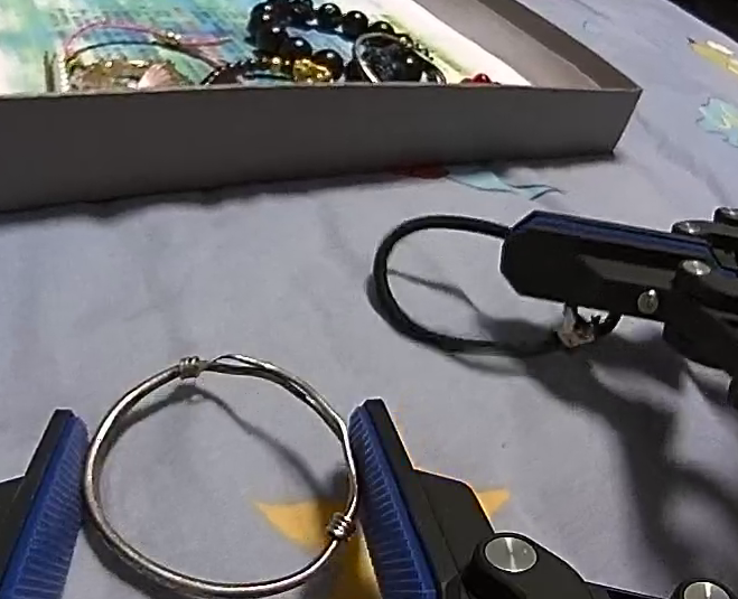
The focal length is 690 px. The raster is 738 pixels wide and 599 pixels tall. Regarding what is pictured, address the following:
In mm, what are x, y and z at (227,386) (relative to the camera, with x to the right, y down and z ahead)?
(-30, 19, 144)

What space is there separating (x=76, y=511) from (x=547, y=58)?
32.6cm

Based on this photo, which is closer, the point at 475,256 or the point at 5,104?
the point at 5,104

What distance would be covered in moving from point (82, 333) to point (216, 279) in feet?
0.128

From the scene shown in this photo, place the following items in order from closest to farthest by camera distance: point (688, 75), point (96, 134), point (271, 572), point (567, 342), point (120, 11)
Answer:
1. point (271, 572)
2. point (96, 134)
3. point (567, 342)
4. point (120, 11)
5. point (688, 75)

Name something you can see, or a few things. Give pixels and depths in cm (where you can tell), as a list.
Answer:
- grey shallow box (288, 160): 20.9 cm
- cord (430, 288)
- silver wire bangle (218, 490)

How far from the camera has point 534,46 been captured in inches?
13.84

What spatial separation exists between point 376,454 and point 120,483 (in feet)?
0.159

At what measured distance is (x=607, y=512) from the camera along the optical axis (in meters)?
0.150

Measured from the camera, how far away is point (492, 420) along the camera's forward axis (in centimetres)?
16.2

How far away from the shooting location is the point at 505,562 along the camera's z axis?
3.21 inches

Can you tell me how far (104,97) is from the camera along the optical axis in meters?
0.159

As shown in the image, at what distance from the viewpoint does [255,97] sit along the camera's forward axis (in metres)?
0.185

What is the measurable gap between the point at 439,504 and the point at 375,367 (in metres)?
0.069

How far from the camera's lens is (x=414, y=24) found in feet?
1.241

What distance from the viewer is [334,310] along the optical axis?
0.570 feet

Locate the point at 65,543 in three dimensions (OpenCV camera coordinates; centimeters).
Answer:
(-4.6, 4.0, 9.7)

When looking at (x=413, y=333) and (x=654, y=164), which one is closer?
(x=413, y=333)
